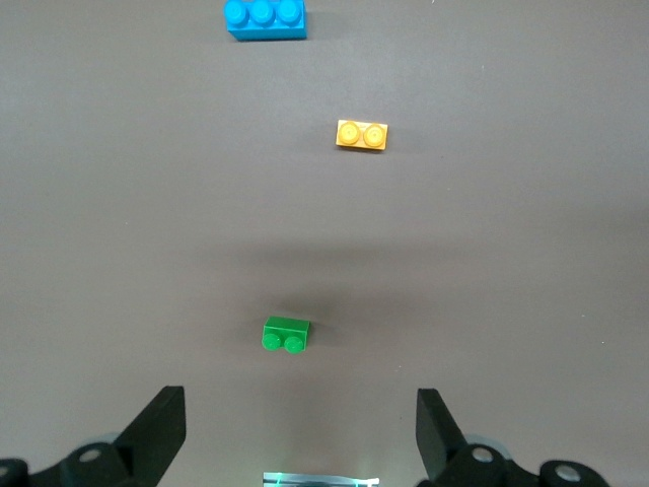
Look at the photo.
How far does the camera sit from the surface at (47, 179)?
56.7 centimeters from the camera.
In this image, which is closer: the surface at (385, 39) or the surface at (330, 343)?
The surface at (385, 39) sits closer.
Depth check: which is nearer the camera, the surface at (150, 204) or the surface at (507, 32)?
Should be the surface at (507, 32).
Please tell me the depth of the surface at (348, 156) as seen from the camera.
I'd say 53.8 centimeters.
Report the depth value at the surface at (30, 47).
Depth: 52.5 centimeters.
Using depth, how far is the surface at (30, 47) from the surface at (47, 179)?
~17.5 centimeters
